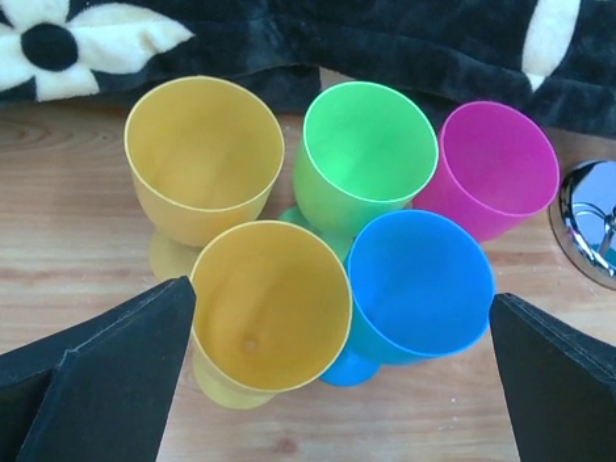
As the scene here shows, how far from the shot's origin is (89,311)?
0.391 m

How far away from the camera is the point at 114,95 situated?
38.9cm

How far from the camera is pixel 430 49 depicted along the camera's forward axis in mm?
377

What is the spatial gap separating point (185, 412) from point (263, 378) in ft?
0.439

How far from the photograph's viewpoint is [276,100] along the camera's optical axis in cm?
43.4

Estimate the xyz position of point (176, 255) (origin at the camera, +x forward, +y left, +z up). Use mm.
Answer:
(418, 104, -20)

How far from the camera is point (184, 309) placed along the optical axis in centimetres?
14.6

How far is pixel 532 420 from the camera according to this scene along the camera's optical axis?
11.2cm

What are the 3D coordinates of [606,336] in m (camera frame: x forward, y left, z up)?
(0.472, -0.288, -0.102)

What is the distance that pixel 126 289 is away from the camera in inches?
15.86

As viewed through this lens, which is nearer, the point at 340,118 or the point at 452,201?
the point at 452,201

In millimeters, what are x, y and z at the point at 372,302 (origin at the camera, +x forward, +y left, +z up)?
(369, -47, -52)

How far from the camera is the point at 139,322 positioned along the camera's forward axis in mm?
115

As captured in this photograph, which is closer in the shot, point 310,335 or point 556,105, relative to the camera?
point 310,335

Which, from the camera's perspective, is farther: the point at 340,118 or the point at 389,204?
the point at 340,118

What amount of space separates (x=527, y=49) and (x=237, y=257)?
273 mm

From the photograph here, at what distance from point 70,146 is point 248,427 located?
0.272 m

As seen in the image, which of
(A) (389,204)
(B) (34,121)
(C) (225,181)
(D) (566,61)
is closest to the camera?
(A) (389,204)

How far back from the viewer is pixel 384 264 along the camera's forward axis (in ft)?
1.089

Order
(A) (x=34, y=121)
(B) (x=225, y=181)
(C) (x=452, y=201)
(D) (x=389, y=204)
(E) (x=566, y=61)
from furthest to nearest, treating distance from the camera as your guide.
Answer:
(A) (x=34, y=121) → (E) (x=566, y=61) → (B) (x=225, y=181) → (C) (x=452, y=201) → (D) (x=389, y=204)

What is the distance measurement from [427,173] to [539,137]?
0.301ft

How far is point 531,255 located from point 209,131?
337 millimetres

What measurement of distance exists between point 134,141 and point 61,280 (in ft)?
0.558
